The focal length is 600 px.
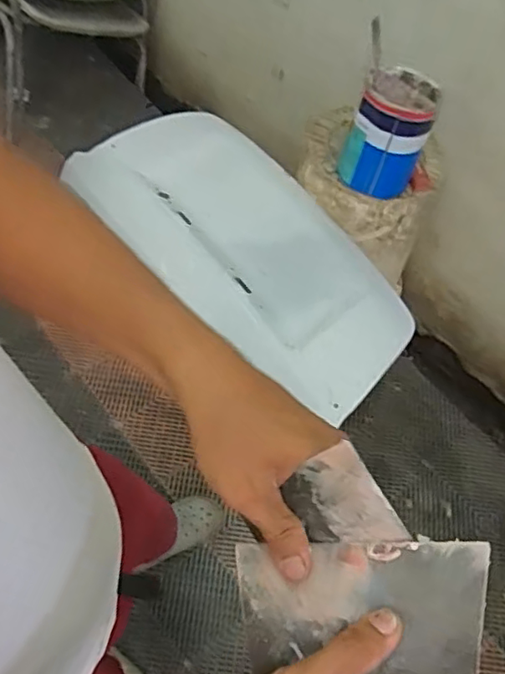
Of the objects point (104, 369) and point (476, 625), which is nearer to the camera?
point (476, 625)

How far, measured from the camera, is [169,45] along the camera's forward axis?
222.1cm

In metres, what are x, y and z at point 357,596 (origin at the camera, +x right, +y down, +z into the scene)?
(0.060, 0.148, 0.325)

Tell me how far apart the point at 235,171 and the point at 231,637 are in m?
1.104

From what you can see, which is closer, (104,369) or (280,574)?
(280,574)

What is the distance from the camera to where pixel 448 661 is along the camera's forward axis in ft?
0.968

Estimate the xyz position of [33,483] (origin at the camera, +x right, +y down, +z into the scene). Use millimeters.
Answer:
(-132, 90, 351)

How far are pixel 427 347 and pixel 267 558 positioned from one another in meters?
1.645

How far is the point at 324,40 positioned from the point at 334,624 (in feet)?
5.266

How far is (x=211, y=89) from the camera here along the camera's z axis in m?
2.163

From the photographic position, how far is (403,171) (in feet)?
4.212

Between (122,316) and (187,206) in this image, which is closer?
(122,316)

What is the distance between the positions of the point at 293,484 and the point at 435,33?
123.5 centimetres

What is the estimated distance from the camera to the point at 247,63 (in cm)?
196.8

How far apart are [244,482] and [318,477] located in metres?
0.042

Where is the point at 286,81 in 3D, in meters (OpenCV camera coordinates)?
(0.099, -0.742, 1.886)

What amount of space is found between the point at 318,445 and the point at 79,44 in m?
2.463

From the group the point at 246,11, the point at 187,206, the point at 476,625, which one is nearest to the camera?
the point at 476,625

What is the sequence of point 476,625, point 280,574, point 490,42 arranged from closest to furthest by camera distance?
point 476,625
point 280,574
point 490,42

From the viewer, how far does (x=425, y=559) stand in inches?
12.73

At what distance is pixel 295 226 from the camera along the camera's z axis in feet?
4.534

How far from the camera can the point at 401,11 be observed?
1.332 m

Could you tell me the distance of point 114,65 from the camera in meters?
2.400
